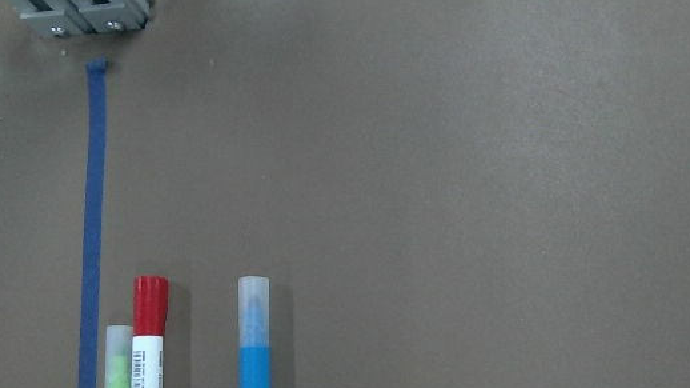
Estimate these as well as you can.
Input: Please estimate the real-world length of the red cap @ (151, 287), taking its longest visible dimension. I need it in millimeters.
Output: 30 millimeters
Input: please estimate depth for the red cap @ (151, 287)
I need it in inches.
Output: 12.5 inches
